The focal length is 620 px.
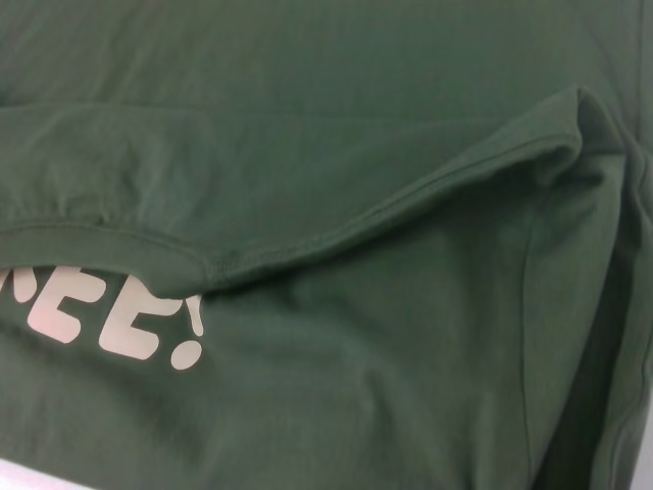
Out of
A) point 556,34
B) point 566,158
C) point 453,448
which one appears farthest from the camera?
point 556,34

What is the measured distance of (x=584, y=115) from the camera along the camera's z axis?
0.24 meters

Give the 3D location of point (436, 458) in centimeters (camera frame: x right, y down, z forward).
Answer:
(3.4, 6.9, 20.1)

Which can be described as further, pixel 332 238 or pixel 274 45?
pixel 274 45

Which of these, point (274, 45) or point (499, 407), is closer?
point (499, 407)

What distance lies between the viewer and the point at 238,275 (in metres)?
0.26

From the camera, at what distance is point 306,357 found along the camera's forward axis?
23.2 cm

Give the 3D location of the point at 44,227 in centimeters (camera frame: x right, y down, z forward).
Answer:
(-14.2, -1.0, 30.8)

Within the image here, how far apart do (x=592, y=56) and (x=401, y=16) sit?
3.68 inches

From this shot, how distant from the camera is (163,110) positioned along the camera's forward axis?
325mm

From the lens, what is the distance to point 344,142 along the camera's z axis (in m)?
0.28

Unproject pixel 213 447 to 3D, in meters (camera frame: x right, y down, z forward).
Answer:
(-0.043, 0.074, 0.228)

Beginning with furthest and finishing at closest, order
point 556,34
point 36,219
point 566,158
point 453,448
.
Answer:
point 36,219, point 556,34, point 566,158, point 453,448

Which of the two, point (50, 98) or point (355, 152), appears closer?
point (355, 152)

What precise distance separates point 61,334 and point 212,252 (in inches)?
2.98

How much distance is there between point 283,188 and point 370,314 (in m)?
0.08

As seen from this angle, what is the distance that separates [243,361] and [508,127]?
139 mm

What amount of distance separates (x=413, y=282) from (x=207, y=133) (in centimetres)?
13.6

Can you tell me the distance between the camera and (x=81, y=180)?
31.8 cm

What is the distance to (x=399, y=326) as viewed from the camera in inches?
8.99

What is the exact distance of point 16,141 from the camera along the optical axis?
34.8cm

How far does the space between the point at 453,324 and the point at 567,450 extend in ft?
0.18

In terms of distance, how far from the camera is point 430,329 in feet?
0.73
